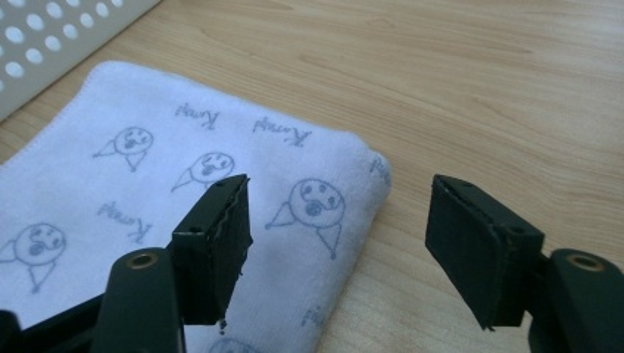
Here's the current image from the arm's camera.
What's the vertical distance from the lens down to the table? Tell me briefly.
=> It's 140 mm up.
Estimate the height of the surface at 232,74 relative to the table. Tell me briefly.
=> Its height is 0 mm.
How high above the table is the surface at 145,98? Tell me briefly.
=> Its height is 28 mm.
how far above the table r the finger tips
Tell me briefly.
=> The drop is 42 mm.
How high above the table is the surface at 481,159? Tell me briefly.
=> Its height is 0 mm.
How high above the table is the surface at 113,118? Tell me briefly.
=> Its height is 26 mm.
